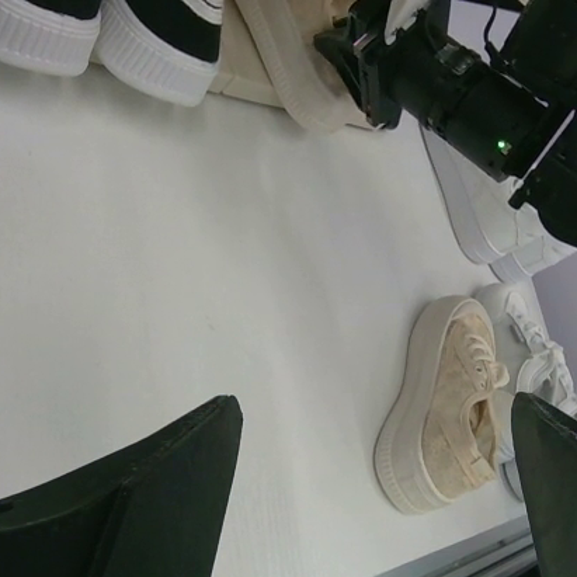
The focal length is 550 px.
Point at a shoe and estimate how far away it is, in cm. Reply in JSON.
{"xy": [44, 35], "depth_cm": 28.0}
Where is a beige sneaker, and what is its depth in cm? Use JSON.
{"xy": [437, 448], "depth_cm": 44.1}
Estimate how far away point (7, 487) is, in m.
0.264
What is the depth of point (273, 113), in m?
0.514
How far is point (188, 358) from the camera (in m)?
0.364
